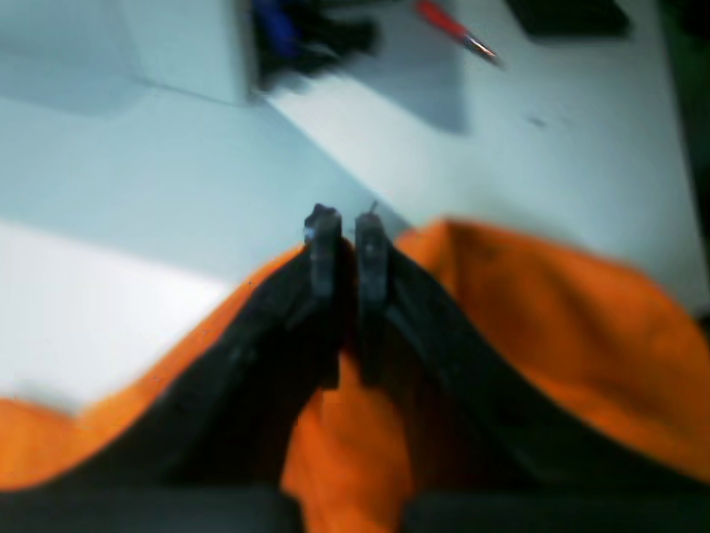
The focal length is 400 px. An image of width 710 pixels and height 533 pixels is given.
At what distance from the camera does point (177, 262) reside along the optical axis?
271 mm

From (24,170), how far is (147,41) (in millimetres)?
144

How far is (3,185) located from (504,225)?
377 millimetres

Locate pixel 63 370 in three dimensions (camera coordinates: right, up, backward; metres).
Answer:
(-0.168, -0.060, -0.229)

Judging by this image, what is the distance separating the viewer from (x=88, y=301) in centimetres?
25.1

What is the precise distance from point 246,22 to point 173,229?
18.7cm

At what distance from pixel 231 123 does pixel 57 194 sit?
0.467 feet

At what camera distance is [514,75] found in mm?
413

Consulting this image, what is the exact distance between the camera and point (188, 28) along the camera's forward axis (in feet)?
1.053

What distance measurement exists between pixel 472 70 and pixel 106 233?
0.367 m

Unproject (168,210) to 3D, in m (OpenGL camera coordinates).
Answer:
(-0.137, 0.041, -0.293)

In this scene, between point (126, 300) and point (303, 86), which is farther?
point (303, 86)

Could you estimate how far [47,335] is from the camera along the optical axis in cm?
23.8

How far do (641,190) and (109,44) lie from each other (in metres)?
0.475

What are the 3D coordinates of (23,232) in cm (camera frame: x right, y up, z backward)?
(-22.9, 2.3, -27.4)

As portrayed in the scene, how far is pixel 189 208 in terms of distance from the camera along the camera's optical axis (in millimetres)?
296

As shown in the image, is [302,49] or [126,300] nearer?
[126,300]

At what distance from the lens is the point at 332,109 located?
1.195ft

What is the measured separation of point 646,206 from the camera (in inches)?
13.08

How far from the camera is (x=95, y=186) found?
30.0cm
